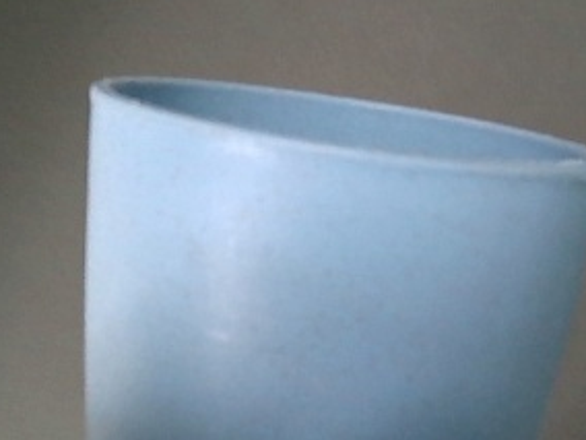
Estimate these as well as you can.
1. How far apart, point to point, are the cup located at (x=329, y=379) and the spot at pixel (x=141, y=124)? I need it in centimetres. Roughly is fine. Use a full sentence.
A string stretched from the cup located at (x=329, y=379) to the spot at pixel (x=141, y=124) would measure 4 cm.
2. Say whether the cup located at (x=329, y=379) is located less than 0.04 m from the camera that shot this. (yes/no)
no
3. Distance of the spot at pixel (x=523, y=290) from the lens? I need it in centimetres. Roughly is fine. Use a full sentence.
The camera is separated from the spot at pixel (x=523, y=290) by 10 cm.
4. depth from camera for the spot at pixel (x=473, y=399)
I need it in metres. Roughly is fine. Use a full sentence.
Seen from the camera, the spot at pixel (x=473, y=399) lies at a depth of 0.10 m.
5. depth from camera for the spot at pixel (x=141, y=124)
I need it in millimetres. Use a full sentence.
The camera is separated from the spot at pixel (x=141, y=124) by 95 mm.
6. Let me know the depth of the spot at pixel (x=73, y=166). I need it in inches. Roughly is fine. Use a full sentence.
Looking through the camera, the spot at pixel (x=73, y=166) is about 16 in away.
